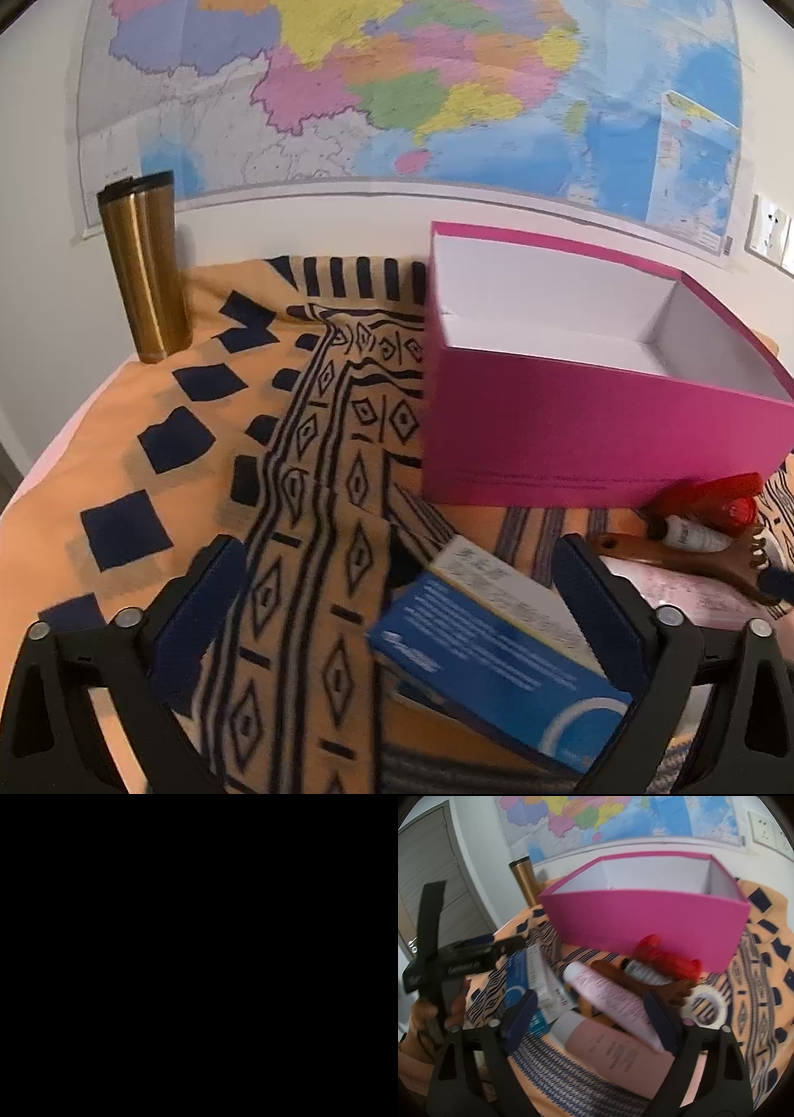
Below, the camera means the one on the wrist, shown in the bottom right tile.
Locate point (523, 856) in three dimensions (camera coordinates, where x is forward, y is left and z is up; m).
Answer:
(0.564, 0.310, 0.444)

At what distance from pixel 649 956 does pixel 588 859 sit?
0.416 m

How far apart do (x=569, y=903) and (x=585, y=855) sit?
1.094ft

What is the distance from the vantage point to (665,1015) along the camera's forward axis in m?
0.075

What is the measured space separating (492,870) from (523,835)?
1.610 ft

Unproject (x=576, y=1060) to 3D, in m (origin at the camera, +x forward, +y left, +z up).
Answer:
(0.129, 0.014, -0.115)

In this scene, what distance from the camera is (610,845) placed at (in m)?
0.361

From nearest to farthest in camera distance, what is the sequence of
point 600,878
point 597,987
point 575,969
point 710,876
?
point 597,987 → point 575,969 → point 710,876 → point 600,878

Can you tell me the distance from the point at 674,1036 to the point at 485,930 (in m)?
1.573

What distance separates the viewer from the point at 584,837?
0.376m

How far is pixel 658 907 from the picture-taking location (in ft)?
0.456

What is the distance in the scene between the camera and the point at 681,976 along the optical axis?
14.3cm

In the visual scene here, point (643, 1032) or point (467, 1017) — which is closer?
point (643, 1032)

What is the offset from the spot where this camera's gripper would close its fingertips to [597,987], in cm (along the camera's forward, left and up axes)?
(3.3, -0.7, -0.3)

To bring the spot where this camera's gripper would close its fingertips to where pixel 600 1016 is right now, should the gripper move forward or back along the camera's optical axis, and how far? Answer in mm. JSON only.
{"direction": "forward", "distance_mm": 35}

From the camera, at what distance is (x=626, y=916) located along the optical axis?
6.74 inches

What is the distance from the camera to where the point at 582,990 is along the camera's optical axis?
0.167 metres

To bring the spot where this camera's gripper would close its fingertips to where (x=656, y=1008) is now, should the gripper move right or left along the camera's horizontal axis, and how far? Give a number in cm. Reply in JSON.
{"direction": "right", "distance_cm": 4.1}

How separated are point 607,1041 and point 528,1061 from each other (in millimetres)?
102

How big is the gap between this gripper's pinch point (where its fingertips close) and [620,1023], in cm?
4.3

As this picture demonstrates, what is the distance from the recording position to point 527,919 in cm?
42.2

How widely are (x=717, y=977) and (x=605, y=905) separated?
0.570 feet

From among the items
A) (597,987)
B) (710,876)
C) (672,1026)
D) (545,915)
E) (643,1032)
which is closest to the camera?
(672,1026)

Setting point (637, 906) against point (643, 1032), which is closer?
point (643, 1032)

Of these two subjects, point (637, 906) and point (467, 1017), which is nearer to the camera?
point (637, 906)

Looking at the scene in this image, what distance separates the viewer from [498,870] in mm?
754

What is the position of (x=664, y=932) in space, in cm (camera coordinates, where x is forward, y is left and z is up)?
(15.7, -8.4, 2.1)
